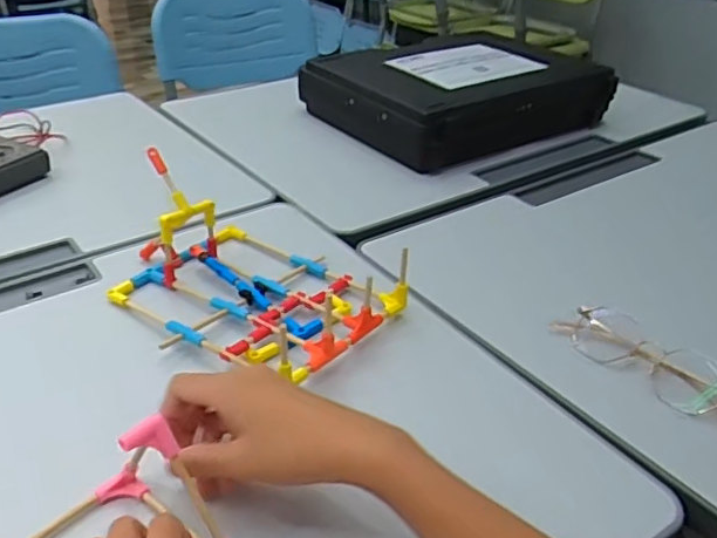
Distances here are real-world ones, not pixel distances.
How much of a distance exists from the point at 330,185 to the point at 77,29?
78.3 cm

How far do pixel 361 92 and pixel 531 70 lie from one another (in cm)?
27.0

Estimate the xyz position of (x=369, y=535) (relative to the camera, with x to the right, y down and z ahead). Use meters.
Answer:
(0.007, 0.157, 0.393)

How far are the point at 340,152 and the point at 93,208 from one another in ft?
1.17

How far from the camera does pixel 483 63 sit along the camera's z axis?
94.9cm

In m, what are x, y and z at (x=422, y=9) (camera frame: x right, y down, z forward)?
(0.257, -1.050, 2.781)

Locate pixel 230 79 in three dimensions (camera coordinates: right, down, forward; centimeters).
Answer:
(-33.5, -49.5, 174.9)

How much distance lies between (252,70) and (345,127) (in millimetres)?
906

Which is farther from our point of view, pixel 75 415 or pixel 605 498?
pixel 75 415

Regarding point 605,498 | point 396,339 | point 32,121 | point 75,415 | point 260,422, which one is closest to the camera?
point 260,422

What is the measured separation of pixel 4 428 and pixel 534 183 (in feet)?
2.12

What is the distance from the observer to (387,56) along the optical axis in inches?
38.87

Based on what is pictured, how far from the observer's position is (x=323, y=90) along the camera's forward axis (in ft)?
3.12

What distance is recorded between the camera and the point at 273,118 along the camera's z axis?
3.346ft

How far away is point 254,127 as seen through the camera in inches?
40.37

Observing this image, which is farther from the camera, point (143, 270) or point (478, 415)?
point (143, 270)

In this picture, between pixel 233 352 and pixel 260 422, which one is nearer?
pixel 260 422

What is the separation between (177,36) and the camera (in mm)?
1622

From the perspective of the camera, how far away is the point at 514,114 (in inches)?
35.47

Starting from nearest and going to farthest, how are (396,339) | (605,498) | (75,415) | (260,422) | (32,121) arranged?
1. (260,422)
2. (605,498)
3. (75,415)
4. (396,339)
5. (32,121)

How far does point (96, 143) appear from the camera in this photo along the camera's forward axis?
2.914 feet

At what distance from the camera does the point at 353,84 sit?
0.89 meters

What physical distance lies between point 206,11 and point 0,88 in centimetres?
54.0
